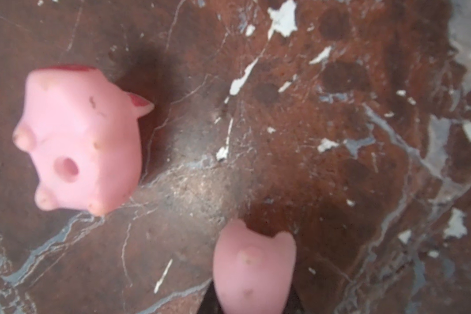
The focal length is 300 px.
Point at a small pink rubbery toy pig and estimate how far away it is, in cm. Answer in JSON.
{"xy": [77, 132], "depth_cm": 8.2}
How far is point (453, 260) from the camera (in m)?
0.096
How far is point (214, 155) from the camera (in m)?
0.105
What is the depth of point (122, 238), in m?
0.116
